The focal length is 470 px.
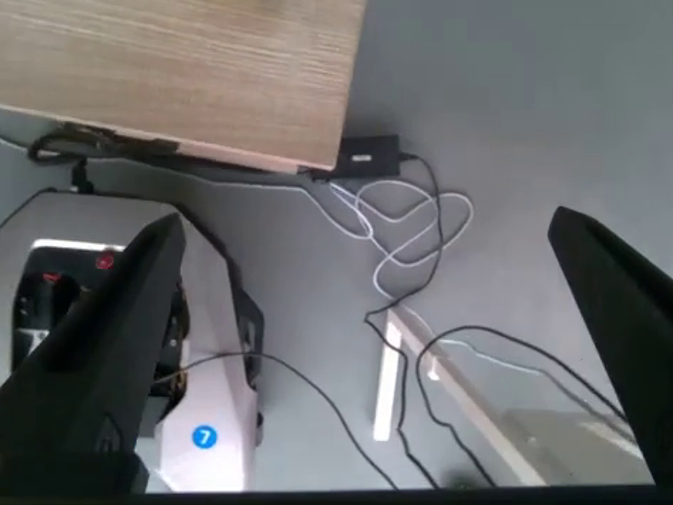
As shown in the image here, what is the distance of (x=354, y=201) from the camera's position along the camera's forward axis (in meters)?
1.114

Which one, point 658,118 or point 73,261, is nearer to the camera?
point 73,261

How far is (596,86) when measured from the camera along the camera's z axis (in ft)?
3.791

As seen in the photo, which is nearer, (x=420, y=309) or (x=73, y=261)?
(x=73, y=261)

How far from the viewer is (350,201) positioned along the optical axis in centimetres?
111.4

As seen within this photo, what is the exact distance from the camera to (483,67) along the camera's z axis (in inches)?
44.12

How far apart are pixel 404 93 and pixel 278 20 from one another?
2.632 feet

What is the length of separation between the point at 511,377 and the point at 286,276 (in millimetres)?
629

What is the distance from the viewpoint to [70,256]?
2.711 ft

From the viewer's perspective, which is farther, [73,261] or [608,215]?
[608,215]

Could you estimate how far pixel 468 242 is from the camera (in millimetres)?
1153

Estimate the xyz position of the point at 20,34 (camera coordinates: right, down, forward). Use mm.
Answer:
(-228, -157, 332)

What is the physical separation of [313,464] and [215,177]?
742 mm

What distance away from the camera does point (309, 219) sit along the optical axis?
1109 millimetres

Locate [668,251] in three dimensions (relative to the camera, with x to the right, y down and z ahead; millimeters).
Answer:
(854, -4, 1213)

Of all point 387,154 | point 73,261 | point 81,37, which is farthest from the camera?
point 387,154

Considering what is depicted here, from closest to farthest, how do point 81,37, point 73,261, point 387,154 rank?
point 81,37, point 73,261, point 387,154

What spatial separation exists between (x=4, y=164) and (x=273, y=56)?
0.915 meters

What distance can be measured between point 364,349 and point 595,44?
3.066 feet

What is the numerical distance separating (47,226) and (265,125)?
66.8cm

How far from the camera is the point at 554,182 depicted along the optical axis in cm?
116.4

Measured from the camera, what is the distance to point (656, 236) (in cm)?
120.5

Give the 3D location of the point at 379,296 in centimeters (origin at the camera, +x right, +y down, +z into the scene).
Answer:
(10.4, 10.7, 114.4)
